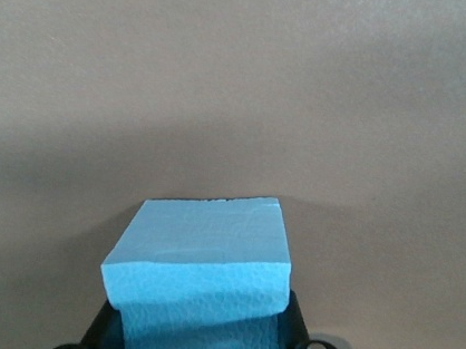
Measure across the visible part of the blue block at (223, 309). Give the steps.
Physical span ≈ 5.4 cm
Endpoints: (118, 309), (283, 309)
Span in the image = 283 - 118 = 165 px
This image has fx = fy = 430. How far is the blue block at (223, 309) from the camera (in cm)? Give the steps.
Depth = focal length * physical span / span in the image = 430 * 5.4 / 165 = 14.1 cm
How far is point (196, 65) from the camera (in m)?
0.180
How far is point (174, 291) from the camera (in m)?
0.138
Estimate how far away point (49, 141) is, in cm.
18.9
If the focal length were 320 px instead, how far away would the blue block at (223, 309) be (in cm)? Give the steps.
Depth = focal length * physical span / span in the image = 320 * 5.4 / 165 = 10.5 cm
